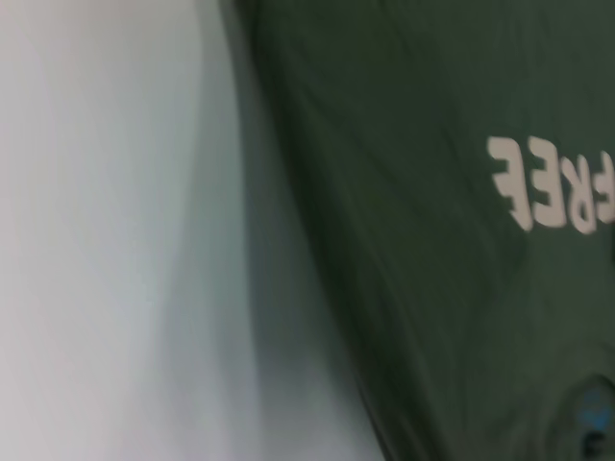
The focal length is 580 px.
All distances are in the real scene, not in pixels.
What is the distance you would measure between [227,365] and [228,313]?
0.059ft

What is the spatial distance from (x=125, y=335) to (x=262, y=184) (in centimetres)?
7.6

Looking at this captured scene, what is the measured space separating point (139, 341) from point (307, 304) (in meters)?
0.070

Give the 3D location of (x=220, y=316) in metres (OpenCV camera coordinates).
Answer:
(-0.028, 0.029, 0.205)

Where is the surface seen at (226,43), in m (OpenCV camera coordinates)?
(-0.028, -0.072, 0.223)

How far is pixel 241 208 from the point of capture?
21.7 cm

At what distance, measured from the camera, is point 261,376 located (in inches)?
8.37

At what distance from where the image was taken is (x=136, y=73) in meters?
0.199

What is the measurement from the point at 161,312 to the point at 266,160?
0.237 feet

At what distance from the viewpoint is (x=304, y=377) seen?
224mm

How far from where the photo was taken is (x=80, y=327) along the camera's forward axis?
0.176 m

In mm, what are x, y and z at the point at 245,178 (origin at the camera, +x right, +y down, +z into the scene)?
(-21, -21, 220)

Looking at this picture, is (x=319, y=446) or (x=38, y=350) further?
(x=319, y=446)

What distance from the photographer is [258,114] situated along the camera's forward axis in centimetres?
22.9

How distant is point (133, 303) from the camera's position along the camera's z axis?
0.186 m

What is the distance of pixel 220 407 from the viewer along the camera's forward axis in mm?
200

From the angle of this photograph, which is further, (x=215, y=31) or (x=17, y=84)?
(x=215, y=31)

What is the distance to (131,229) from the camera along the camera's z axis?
19.0 cm

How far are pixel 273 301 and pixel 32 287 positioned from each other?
8.5 cm

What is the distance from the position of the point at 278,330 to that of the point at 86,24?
4.89 inches

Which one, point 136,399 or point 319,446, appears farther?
point 319,446
